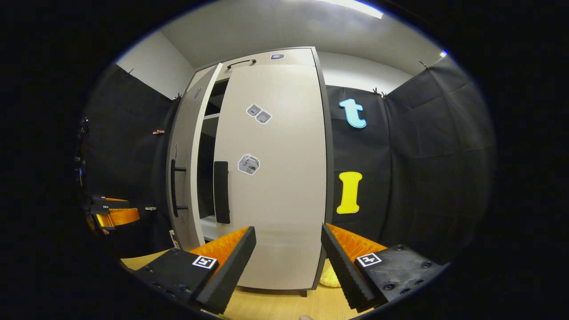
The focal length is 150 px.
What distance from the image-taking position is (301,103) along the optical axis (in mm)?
302

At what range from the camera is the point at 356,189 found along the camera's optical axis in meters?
0.85

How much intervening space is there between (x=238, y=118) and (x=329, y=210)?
0.31 meters

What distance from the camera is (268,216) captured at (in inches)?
11.06

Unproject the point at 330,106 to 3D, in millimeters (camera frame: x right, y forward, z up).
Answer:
(334, 924, 468)

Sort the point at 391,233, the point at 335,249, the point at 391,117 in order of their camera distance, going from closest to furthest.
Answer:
the point at 335,249 → the point at 391,233 → the point at 391,117

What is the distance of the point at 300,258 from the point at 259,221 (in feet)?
0.48

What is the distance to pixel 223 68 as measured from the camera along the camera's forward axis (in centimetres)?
40.1

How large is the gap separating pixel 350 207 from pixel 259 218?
30.83 inches

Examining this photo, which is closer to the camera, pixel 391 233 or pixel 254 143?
pixel 254 143

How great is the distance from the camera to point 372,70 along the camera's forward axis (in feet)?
3.58

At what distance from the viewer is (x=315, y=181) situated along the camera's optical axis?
280 mm

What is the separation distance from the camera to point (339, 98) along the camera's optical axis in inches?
36.84

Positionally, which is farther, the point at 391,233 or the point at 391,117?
the point at 391,117

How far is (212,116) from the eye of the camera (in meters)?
0.40

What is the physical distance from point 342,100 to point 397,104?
1.558ft

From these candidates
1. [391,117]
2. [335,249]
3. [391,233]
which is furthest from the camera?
[391,117]

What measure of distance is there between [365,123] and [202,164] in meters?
1.06

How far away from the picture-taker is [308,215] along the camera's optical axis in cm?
27.4

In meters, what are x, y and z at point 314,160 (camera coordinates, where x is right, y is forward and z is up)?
(0.061, 0.285, 0.007)

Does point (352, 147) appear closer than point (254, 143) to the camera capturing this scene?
No

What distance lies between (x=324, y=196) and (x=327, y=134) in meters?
0.15

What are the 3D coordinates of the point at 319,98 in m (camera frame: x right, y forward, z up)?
(0.083, 0.301, 0.178)
